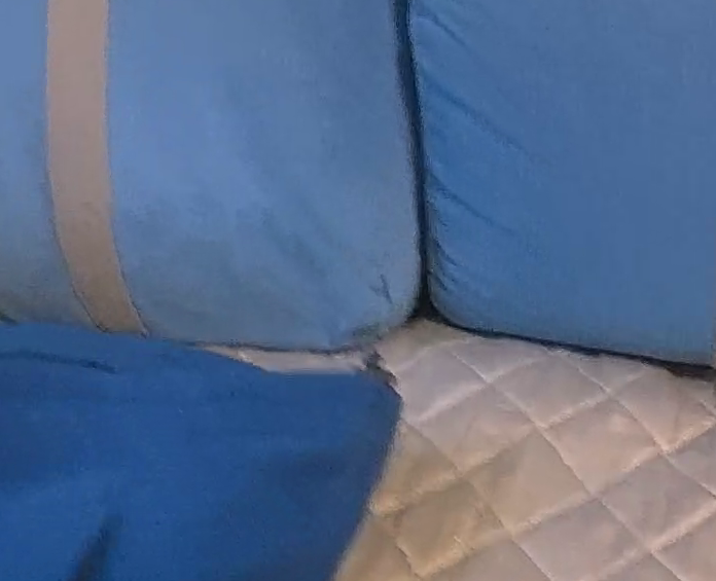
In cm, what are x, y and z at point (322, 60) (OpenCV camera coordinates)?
(-1.6, -12.9, 41.6)

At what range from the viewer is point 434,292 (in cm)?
44.7

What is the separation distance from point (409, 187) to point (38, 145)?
229 millimetres

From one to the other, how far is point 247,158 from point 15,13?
0.187 metres

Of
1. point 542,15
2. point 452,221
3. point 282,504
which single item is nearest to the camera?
point 282,504

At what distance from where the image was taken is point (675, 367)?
0.403m

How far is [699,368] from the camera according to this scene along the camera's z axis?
39.9 cm

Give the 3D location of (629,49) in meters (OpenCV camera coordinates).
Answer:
(0.139, -0.125, 0.360)

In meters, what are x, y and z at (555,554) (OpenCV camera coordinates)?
(0.085, 0.106, 0.301)

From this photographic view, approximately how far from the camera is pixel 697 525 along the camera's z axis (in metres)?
0.303

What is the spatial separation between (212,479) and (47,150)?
0.863ft

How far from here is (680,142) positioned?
0.360 m

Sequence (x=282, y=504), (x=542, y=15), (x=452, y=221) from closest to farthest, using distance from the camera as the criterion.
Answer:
(x=282, y=504)
(x=542, y=15)
(x=452, y=221)

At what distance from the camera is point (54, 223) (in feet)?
1.502

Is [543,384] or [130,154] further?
[130,154]

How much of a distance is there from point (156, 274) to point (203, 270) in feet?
0.102

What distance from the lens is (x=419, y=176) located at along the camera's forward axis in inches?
16.93

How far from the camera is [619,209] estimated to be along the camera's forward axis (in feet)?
1.254

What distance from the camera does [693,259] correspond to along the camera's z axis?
372mm

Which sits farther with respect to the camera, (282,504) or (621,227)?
(621,227)

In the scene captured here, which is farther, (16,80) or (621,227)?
(16,80)

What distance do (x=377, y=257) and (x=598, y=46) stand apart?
0.168m

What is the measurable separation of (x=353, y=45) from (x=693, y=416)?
0.263m
